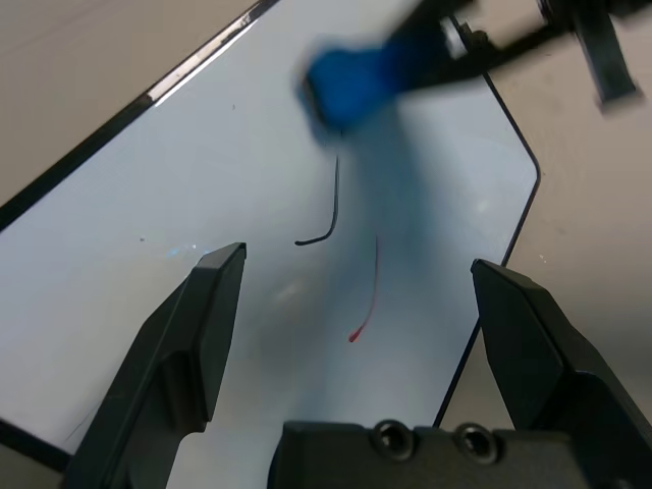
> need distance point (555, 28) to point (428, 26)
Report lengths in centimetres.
5.7 centimetres
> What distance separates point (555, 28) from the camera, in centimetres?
15.8 centimetres
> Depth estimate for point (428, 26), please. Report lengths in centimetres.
19.2 centimetres
